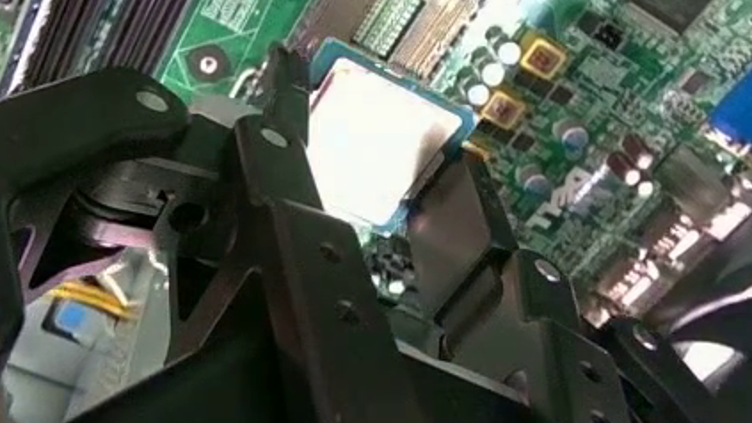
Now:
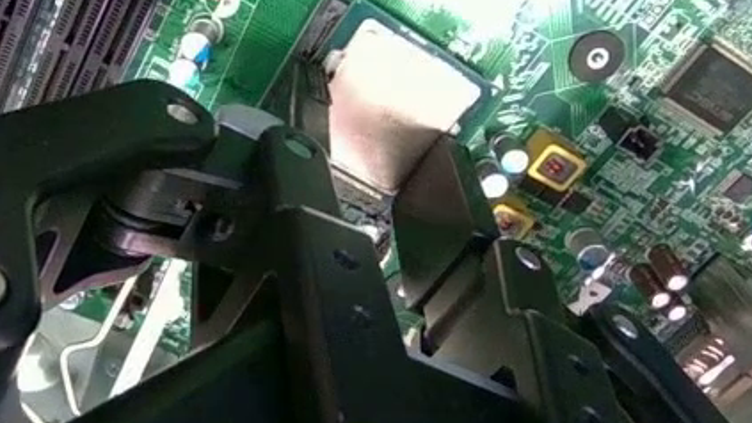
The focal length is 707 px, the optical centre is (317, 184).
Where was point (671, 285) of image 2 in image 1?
[640, 164]
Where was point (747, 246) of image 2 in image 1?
[703, 134]
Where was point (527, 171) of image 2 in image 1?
[519, 62]
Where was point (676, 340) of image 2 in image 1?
[648, 222]
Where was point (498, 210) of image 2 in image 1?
[497, 96]
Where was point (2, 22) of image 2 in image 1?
out of view
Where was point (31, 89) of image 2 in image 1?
out of view
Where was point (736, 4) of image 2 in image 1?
out of view
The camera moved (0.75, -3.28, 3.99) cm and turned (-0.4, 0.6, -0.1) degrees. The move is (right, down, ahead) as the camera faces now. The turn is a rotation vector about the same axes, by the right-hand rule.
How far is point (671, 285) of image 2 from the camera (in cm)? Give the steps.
Match in image 1: (640, 164)
Lens distortion: small
Without the rotation = (640, 164) rotated by (0.4, -0.6, 0.1) degrees = (631, 160)
Parallax in y = 160 − 285 = -125 px
Pixels from centre = 160 − 184 = -24 px
Depth = (focal length × move down − pixels from centre × move ahead) / parallax = (707 × (-3.28) − (-24) × 3.99) / (-125) = (-2318.96 − (-95.76)) / (-125) = -2223.2 / (-125) = 17.8 cm
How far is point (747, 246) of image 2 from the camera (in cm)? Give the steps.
Match in image 1: (703, 134)
Lens distortion: small
Without the rotation = (703, 134) rotated by (0.4, -0.6, 0.1) degrees = (694, 130)
Parallax in y = 130 − 246 = -116 px
Pixels from centre = 130 − 184 = -54 px
Depth = (focal length × move down − pixels from centre × move ahead) / parallax = (707 × (-3.28) − (-54) × 3.99) / (-116) = (-2318.96 − (-215.46)) / (-116) = -2103.5 / (-116) = 18.1 cm
